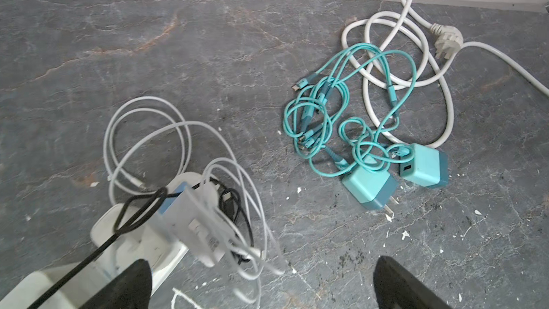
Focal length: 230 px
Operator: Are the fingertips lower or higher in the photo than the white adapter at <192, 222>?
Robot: lower
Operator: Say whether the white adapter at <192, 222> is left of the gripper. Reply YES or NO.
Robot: YES
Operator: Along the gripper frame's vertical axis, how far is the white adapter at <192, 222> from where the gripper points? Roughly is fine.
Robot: down by 31 mm
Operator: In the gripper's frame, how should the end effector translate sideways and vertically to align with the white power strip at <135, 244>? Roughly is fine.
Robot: left by 81 mm, then down by 31 mm
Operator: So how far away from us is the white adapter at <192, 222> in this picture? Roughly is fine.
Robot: approx. 161 mm
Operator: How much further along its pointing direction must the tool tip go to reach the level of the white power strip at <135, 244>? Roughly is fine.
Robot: approx. 43 mm
